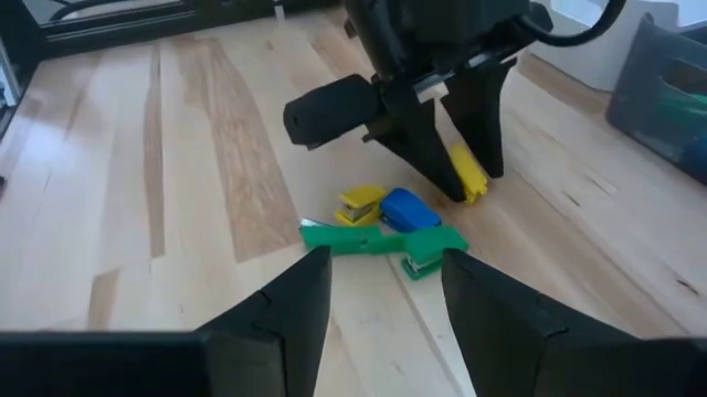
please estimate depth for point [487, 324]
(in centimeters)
7.6
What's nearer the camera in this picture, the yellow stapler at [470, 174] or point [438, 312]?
point [438, 312]
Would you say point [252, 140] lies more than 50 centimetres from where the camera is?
Nope
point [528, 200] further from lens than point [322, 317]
Yep
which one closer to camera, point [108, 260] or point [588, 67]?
point [108, 260]
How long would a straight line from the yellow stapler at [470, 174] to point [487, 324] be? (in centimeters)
18.0
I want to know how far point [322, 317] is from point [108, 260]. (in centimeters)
20.8
